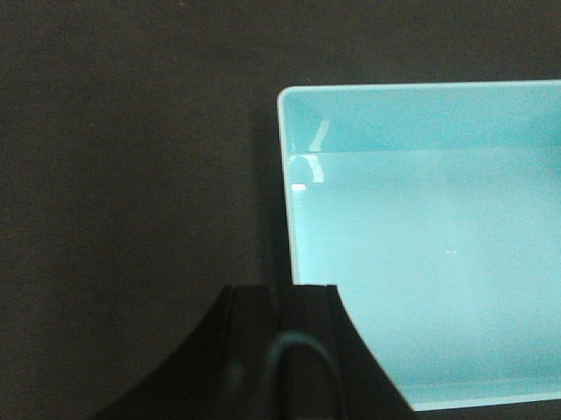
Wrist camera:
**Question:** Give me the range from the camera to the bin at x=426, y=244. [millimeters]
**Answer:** 420 mm.

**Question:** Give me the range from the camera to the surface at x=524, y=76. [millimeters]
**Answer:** 507 mm.

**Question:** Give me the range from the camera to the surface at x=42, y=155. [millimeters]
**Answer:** 418 mm.

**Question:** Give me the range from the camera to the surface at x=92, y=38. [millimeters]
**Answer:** 470 mm.

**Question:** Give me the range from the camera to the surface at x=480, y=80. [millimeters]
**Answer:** 496 mm.

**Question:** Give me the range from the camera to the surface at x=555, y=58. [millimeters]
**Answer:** 521 mm.

